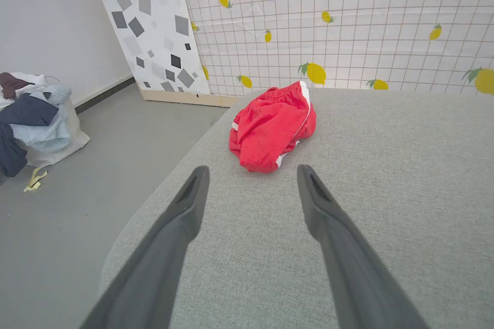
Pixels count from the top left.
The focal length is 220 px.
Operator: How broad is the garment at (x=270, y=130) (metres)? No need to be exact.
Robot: 0.10 metres
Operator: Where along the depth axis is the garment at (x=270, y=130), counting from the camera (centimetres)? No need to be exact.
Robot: 30 centimetres
